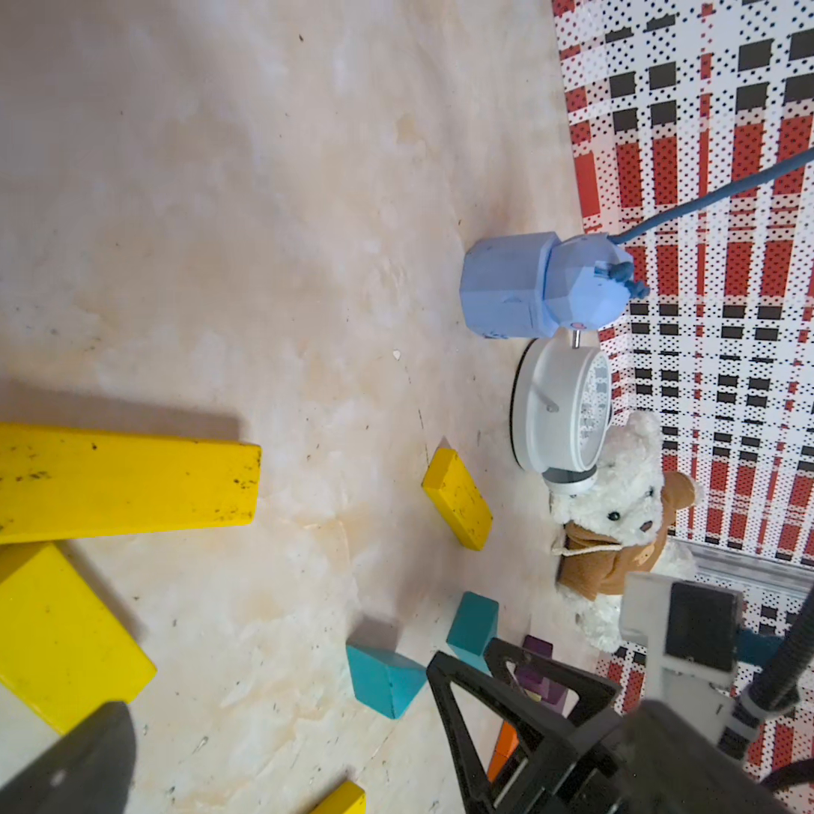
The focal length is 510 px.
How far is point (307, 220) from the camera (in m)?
0.220
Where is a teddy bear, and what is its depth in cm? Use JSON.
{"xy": [618, 519], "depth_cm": 52.4}
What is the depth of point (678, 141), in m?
0.477
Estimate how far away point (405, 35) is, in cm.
25.6
